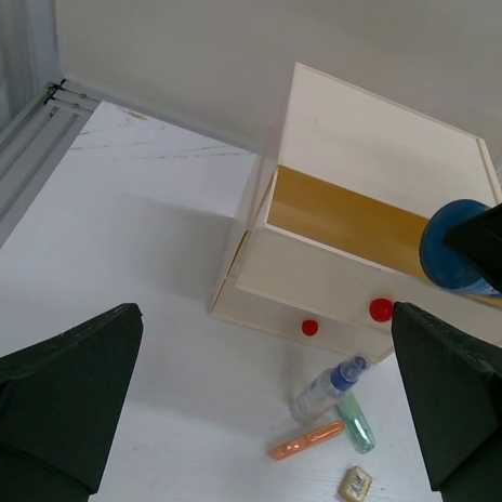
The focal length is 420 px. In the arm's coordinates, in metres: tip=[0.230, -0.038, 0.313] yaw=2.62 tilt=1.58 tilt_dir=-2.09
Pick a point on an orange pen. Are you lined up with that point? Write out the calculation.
Orange pen: at (328, 432)
Going straight down, the gripper lands at: (157, 493)
Offset right in the image ≈ 0.163 m
Offset up in the image ≈ 0.064 m
Image right, in the arm's axes = (cos(yaw), sin(yaw)) = (cos(2.62), sin(2.62)) = (-0.867, 0.498)
Image up, in the arm's axes = (-sin(yaw), cos(yaw)) = (-0.498, -0.867)
Move = offset right × image right + offset up × image up = 0.163 × (-0.867, 0.498) + 0.064 × (-0.498, -0.867) = (-0.173, 0.026) m
New position = tip + move = (0.230, -0.038) + (-0.173, 0.026) = (0.057, -0.012) m
Distance to move = √((-0.173)² + 0.026²) = 0.175 m
Lined up (within 0.02 m)? 0.175 ≥ 0.02, so no
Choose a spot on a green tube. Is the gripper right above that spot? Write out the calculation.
Green tube: at (349, 411)
Going straight down, the gripper lands at: (157, 493)
Offset right in the image ≈ 0.197 m
Offset up in the image ≈ 0.093 m
Image right, in the arm's axes = (cos(yaw), sin(yaw)) = (cos(2.62), sin(2.62)) = (-0.867, 0.498)
Image up, in the arm's axes = (-sin(yaw), cos(yaw)) = (-0.498, -0.867)
Move = offset right × image right + offset up × image up = 0.197 × (-0.867, 0.498) + 0.093 × (-0.498, -0.867) = (-0.217, 0.017) m
New position = tip + move = (0.230, -0.038) + (-0.217, 0.017) = (0.013, -0.021) m
Distance to move = √((-0.217)² + 0.017²) = 0.218 m
Lined up (within 0.02 m)? 0.218 ≥ 0.02, so no
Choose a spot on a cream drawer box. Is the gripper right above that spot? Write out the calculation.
Cream drawer box: at (349, 179)
Going straight down, the gripper lands at: (157, 493)
Offset right in the image ≈ 0.092 m
Offset up in the image ≈ 0.188 m
Image right, in the arm's axes = (cos(yaw), sin(yaw)) = (cos(2.62), sin(2.62)) = (-0.867, 0.498)
Image up, in the arm's axes = (-sin(yaw), cos(yaw)) = (-0.498, -0.867)
Move = offset right × image right + offset up × image up = 0.092 × (-0.867, 0.498) + 0.188 × (-0.498, -0.867) = (-0.173, -0.117) m
New position = tip + move = (0.230, -0.038) + (-0.173, -0.117) = (0.057, -0.155) m
Distance to move = √((-0.173)² + (-0.117)²) = 0.209 m
Lined up (within 0.02 m)? 0.209 ≥ 0.02, so no
